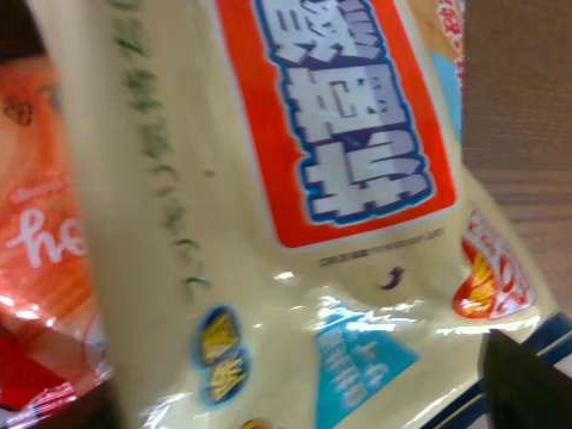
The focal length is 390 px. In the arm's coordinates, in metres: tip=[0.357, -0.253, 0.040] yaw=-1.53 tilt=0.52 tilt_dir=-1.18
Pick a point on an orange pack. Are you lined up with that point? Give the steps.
Orange pack: pixel (22, 250)
Where the gripper would land: (270, 275)
Error right in the picture ≈ -0.060 m
Error up in the picture ≈ 0.029 m
Picture right, in the arm's axes = (cos(yaw), sin(yaw)) = (cos(-1.53), sin(-1.53)) = (0.041, -0.999)
Picture up, in the arm's axes = (-sin(yaw), cos(yaw)) = (0.999, 0.041)
Move = error right × picture right + error up × picture up = -0.060 × (0.041, -0.999) + 0.029 × (0.999, 0.041) = (0.027, 0.061) m
New position = tip + move = (0.357, -0.253) + (0.027, 0.061) = (0.384, -0.192) m
Length of the move = √(0.027² + 0.061²) = 0.067 m
Lined up (within 0.02 m)? 0.067 ≥ 0.02, so no
